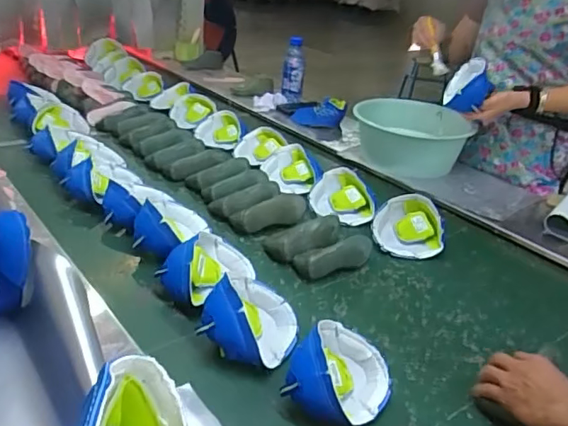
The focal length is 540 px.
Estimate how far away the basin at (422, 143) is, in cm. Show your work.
Opposite edges: (352, 109), (477, 129)
Actual size ≈ 34.3 cm
Size in the image = √((477 - 352)² + (129 - 109)²) = 127 px
Depth = focal length × actual size / size in the image = 540 × 34.3 / 127 = 145.8 cm
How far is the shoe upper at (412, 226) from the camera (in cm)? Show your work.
Opposite edges: (370, 227), (444, 227)
Actual size ≈ 14.5 cm
Size in the image = 444 - 370 = 74 px
Depth = focal length × actual size / size in the image = 540 × 14.5 / 74 = 105.8 cm
